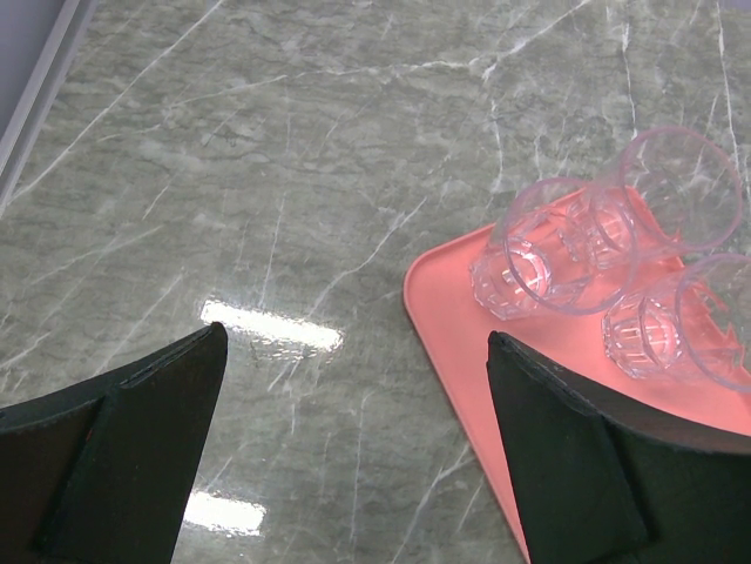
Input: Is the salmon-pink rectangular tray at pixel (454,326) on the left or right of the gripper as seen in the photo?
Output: right
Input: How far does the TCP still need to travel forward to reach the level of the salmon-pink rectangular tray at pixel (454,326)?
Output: 11.3 cm
